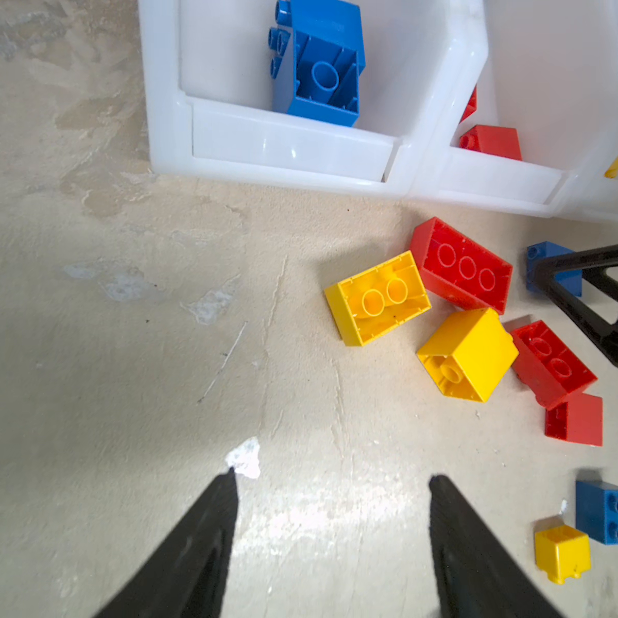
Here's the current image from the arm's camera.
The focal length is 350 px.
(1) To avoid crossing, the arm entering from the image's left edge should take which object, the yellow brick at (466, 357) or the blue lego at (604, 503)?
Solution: The yellow brick.
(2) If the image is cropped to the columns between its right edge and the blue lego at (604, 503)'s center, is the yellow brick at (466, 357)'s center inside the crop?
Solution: No.
